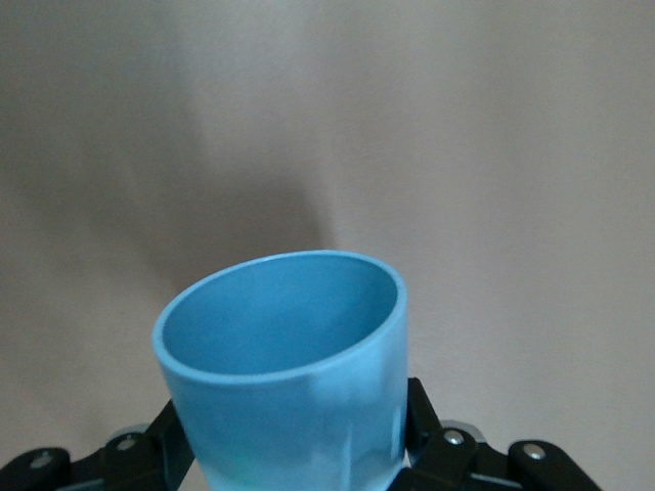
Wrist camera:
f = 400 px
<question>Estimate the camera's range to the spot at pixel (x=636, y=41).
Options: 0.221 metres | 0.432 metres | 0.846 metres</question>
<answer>0.221 metres</answer>
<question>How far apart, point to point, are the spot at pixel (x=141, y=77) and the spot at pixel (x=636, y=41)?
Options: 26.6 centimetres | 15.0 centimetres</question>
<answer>26.6 centimetres</answer>
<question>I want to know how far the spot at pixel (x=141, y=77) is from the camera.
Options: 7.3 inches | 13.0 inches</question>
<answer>7.3 inches</answer>
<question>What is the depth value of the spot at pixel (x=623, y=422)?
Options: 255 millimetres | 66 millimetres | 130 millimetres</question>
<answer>255 millimetres</answer>
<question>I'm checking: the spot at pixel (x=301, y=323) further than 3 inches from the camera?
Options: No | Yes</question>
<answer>Yes</answer>
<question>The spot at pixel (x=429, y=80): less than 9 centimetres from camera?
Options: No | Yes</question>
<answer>No</answer>
